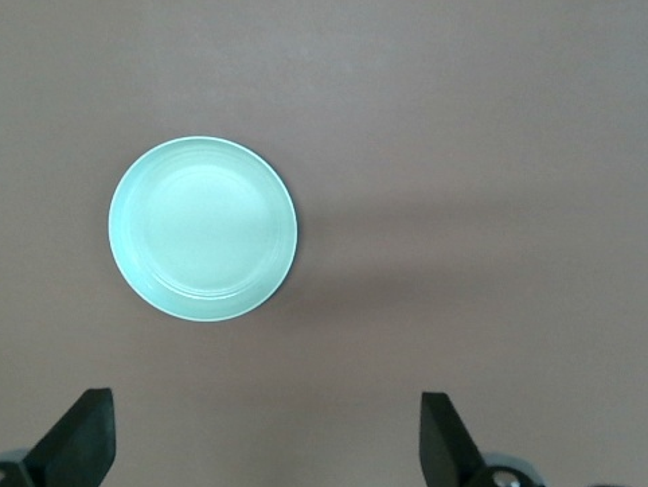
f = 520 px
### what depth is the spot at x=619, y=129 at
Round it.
0.54 m

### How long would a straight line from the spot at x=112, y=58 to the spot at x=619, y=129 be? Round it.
0.54 m

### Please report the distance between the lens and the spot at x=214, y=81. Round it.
0.53 m

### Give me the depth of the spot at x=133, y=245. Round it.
0.56 m

